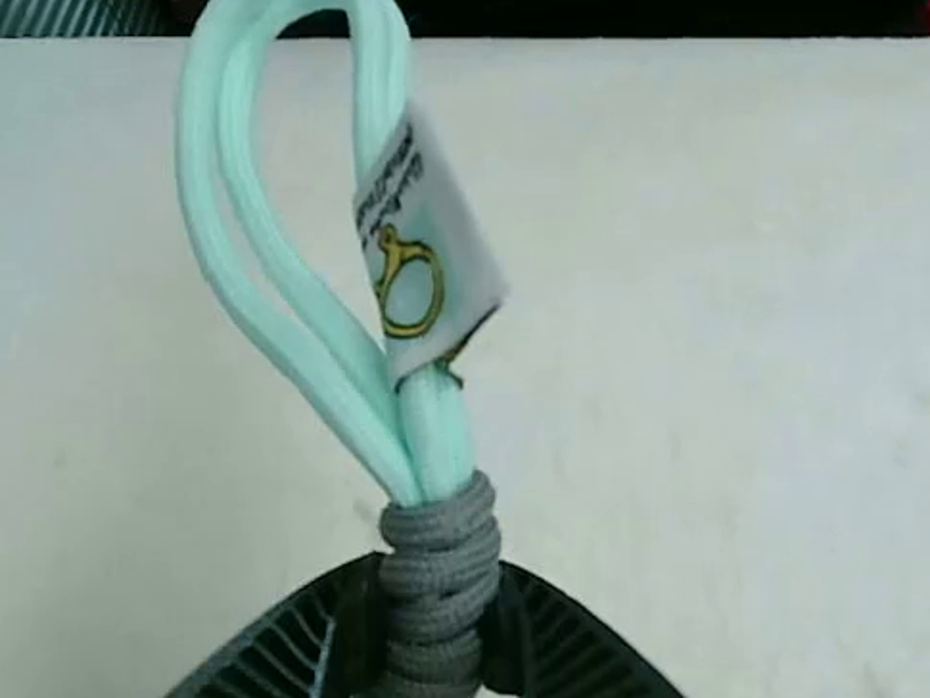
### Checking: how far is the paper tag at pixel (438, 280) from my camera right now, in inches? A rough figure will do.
Around 5 in.

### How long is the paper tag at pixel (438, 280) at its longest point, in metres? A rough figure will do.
I'd guess 0.03 m.

